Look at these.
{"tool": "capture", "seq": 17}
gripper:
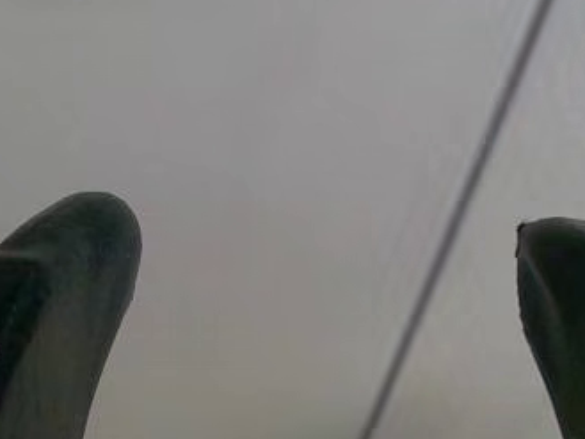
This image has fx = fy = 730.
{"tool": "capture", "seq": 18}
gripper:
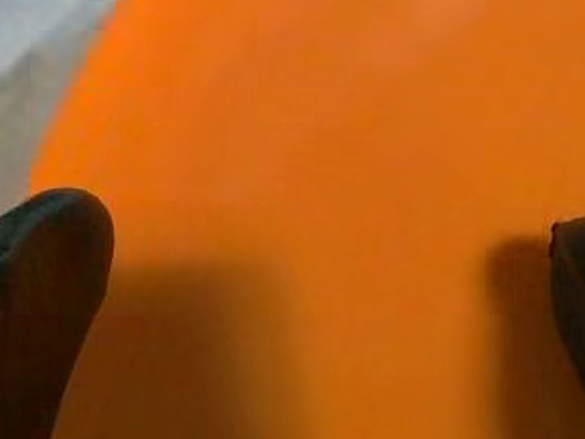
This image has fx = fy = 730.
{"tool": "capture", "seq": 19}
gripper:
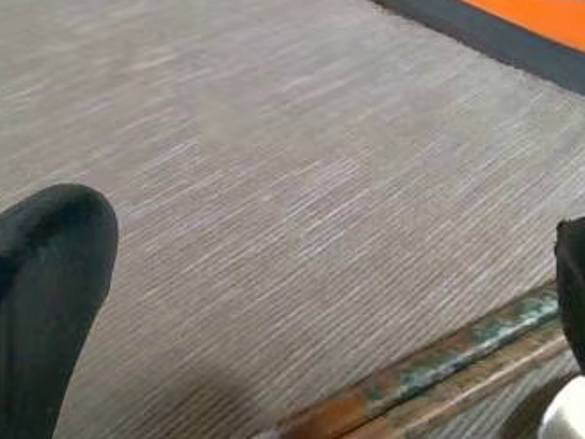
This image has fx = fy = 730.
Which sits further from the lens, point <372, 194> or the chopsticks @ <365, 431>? point <372, 194>
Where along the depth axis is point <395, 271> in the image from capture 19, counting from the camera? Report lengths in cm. 16.1 cm
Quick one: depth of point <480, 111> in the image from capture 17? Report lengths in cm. 31.5 cm
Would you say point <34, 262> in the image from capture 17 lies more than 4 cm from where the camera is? yes
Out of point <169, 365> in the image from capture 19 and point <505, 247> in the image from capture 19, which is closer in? point <169, 365> in the image from capture 19
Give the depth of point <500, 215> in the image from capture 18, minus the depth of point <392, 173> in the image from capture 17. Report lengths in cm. -23.4 cm
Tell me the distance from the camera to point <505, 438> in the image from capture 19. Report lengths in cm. 13.2 cm
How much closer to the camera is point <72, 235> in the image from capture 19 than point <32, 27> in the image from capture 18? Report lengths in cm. 15.1 cm
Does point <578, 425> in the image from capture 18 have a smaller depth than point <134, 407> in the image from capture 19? yes
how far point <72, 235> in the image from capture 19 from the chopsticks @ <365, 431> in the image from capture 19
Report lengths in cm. 6.8 cm
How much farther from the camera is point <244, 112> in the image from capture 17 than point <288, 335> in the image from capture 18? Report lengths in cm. 20.5 cm
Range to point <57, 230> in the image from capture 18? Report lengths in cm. 8.9 cm
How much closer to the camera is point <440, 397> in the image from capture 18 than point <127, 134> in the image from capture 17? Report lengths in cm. 22.0 cm
